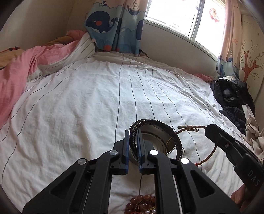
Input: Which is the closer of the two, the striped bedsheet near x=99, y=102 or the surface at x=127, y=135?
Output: The surface at x=127, y=135
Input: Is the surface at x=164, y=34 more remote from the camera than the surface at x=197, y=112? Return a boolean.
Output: True
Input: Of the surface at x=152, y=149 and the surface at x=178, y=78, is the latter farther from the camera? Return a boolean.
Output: True
